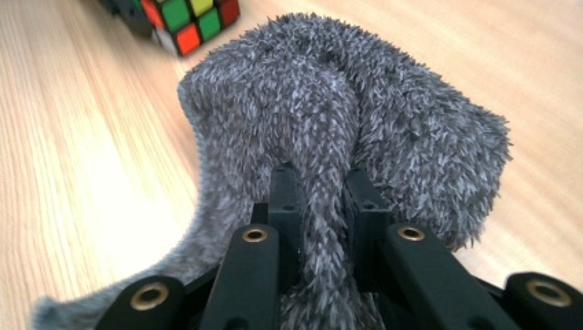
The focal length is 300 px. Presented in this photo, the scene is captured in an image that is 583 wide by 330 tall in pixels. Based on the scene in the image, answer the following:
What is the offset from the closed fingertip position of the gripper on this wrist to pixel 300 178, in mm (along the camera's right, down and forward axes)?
(-6, -2, -20)

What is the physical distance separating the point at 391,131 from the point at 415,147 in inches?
0.43

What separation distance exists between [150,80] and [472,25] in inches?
8.83

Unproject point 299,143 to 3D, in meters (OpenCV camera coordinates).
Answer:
(0.003, -0.007, 0.096)

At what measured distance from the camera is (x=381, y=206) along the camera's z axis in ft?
0.24

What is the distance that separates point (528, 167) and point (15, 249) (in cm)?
24.5

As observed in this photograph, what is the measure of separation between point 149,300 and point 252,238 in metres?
0.02

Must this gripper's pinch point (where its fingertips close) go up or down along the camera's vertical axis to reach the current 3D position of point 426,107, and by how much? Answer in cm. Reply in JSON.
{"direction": "up", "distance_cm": 2.7}

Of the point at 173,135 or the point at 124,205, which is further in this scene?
the point at 173,135

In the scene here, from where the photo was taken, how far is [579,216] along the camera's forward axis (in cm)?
13.7

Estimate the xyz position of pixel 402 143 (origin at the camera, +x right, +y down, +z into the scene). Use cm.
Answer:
(3.7, -0.7, 10.1)

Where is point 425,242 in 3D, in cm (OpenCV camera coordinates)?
(3.0, 1.7, 6.6)

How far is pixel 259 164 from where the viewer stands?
10.8 cm

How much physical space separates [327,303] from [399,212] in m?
0.04

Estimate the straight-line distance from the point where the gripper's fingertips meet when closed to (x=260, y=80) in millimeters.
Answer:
46

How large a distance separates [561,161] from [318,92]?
0.454ft

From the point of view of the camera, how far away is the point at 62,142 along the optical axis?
0.16 m

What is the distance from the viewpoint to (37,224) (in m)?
0.14

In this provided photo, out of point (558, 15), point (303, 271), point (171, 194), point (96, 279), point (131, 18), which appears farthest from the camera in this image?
point (558, 15)

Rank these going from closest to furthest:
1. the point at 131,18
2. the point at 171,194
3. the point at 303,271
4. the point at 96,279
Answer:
the point at 303,271
the point at 96,279
the point at 171,194
the point at 131,18

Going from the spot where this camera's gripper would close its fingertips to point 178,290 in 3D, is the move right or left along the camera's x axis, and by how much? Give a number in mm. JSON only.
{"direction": "left", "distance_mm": 30}

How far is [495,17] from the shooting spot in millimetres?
218

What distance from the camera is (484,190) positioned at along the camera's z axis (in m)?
0.09

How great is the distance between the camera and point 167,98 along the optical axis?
0.580 ft

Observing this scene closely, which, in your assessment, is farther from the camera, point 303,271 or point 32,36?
point 32,36

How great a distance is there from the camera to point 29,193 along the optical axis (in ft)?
0.47

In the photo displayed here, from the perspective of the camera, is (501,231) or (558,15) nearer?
(501,231)
